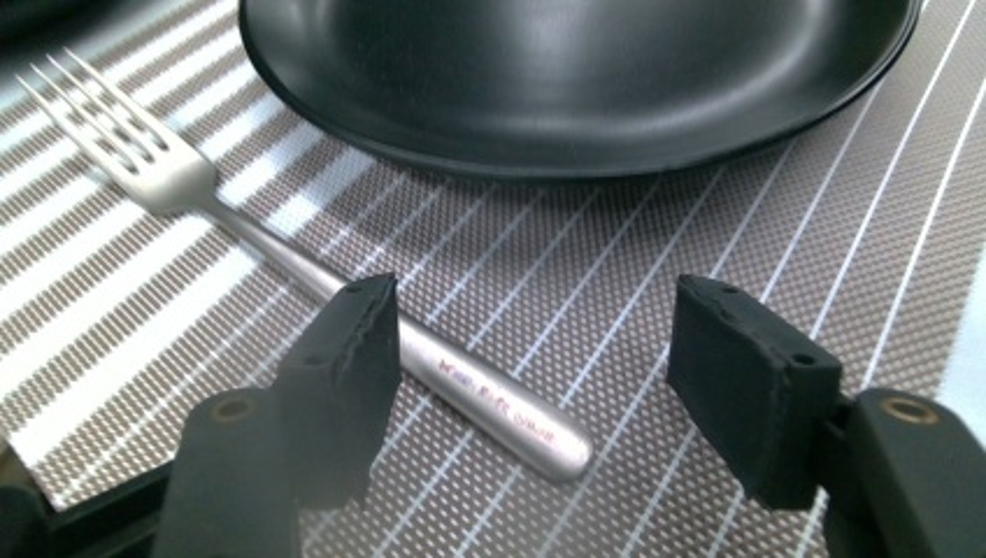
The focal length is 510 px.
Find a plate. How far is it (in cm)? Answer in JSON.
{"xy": [480, 87], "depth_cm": 15.7}
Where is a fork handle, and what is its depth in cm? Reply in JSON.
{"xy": [522, 421], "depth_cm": 10.9}
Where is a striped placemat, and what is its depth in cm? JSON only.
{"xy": [152, 319], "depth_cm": 13.1}
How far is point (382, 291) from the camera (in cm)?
8.7
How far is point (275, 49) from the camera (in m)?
0.152
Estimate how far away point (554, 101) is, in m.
0.151
